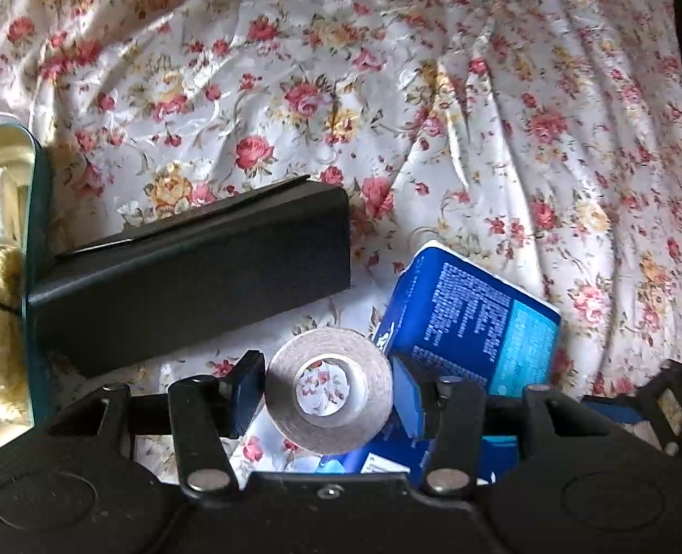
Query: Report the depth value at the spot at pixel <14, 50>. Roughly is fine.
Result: The spot at pixel <14, 50> sits 21 cm from the camera.
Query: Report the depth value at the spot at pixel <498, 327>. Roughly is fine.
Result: The spot at pixel <498, 327> sits 20 cm from the camera.
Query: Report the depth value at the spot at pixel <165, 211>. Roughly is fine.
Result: The spot at pixel <165, 211> sits 23 cm from the camera.
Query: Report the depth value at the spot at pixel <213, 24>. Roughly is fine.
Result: The spot at pixel <213, 24> sits 26 cm from the camera.
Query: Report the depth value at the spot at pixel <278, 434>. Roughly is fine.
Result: The spot at pixel <278, 434> sits 21 cm from the camera.
